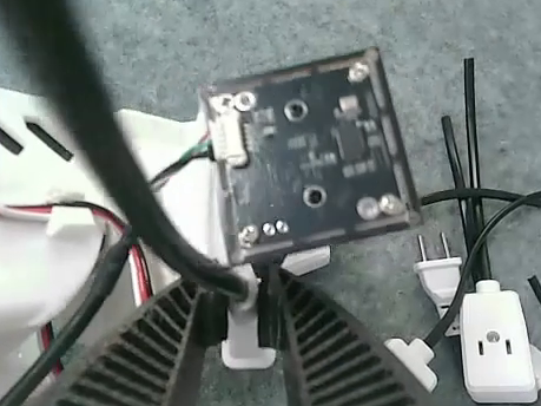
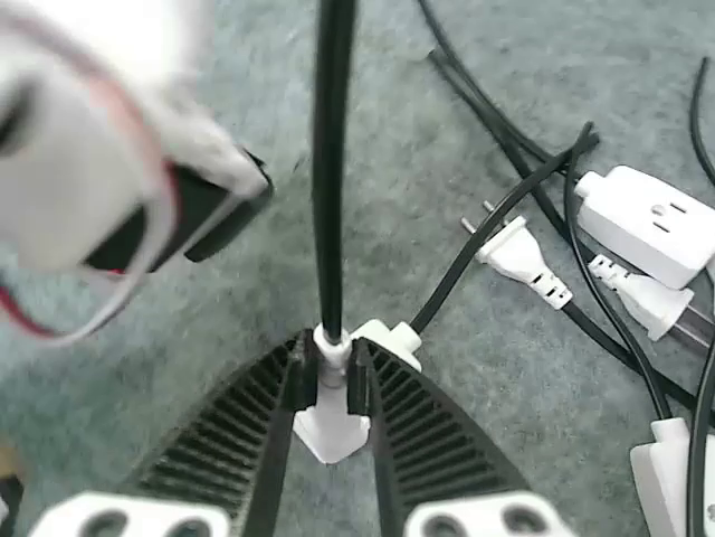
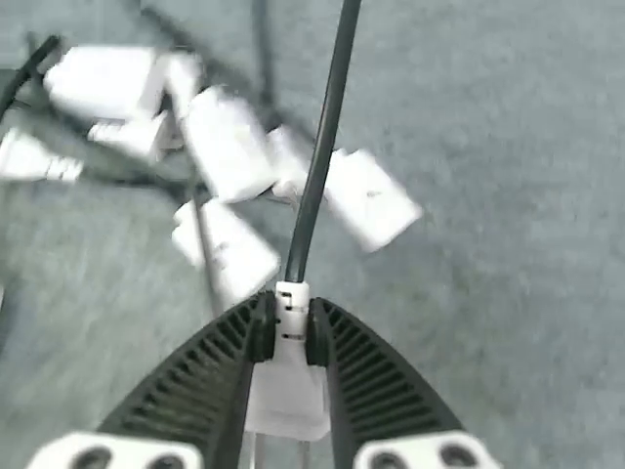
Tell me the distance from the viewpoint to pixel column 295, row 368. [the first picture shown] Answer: Around 9.8 centimeters.
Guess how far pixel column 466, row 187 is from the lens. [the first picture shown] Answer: Around 30.2 centimeters.
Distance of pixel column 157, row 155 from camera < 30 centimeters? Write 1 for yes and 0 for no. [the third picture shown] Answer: 1
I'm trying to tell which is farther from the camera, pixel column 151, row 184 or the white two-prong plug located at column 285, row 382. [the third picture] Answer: Pixel column 151, row 184.
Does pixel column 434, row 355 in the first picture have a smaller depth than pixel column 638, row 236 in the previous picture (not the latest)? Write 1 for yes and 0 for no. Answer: 0
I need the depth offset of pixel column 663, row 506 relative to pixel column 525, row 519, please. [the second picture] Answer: Around 9.9 centimeters.
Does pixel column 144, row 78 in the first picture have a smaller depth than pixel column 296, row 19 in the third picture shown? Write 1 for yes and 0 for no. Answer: 0
